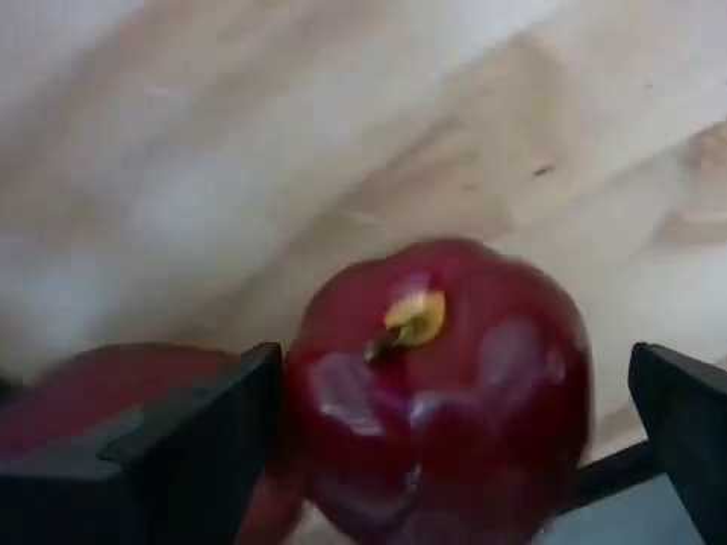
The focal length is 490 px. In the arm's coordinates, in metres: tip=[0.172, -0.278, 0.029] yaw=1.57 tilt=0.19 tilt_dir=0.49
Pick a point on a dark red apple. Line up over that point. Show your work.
Dark red apple: pixel (441, 385)
Spot straight below the gripper: (460, 363)
Gap right in the picture ≈ -0.007 m
Gap up in the picture ≈ 0.009 m, ignoring height (the point only appears below the landing spot because of the viewpoint)
Picture right, in the arm's axes = (cos(yaw), sin(yaw)) = (cos(1.57), sin(1.57)) = (0.001, 1.000)
Picture up, in the arm's axes = (-sin(yaw), cos(yaw)) = (-1.000, 0.001)
Move = gap right * picture right + gap up * picture up = -0.007 * (0.001, 1.000) + 0.009 * (-1.000, 0.001) = (-0.009, -0.007) m
Target = tip + move = (0.172, -0.278) + (-0.009, -0.007) = (0.163, -0.285) m
Length of the move = sqrt((-0.009)^2 + (-0.007)^2) = 0.011 m
Lined up before the move (within 0.02 m)? 0.011 < 0.02, so yes
